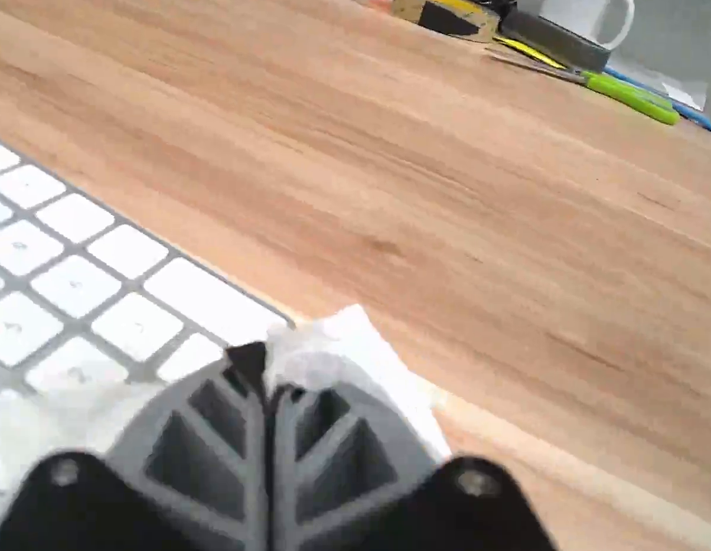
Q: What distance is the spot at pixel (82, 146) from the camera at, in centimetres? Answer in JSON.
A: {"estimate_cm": 18.8}
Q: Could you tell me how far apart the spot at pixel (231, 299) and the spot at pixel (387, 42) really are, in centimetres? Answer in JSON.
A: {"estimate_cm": 36.2}
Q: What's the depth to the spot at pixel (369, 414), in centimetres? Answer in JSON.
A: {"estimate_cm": 9.9}
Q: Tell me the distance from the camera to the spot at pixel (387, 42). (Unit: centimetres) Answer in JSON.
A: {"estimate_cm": 44.6}
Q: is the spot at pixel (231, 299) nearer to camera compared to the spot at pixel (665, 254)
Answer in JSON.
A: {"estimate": true}
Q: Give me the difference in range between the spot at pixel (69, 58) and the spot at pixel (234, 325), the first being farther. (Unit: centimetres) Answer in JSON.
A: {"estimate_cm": 10.5}
